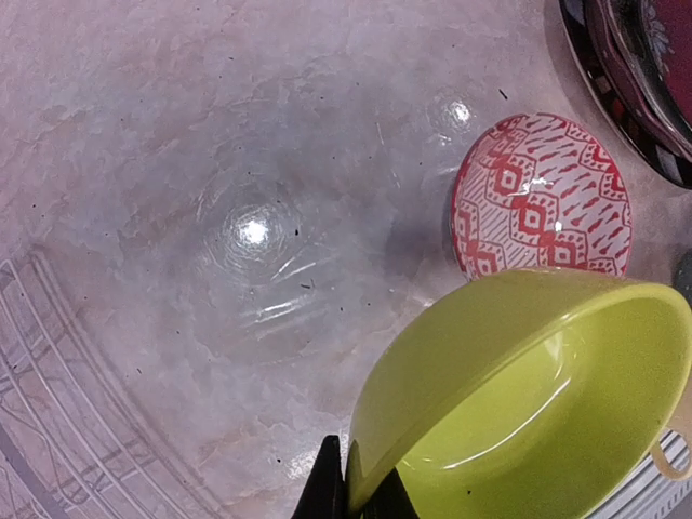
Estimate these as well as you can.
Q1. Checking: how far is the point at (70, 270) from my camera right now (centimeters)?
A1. 21.6

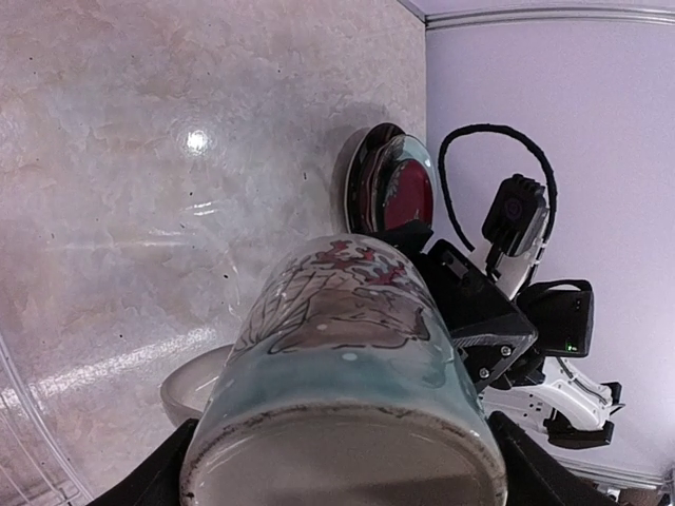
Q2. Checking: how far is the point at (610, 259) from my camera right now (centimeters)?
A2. 61.1

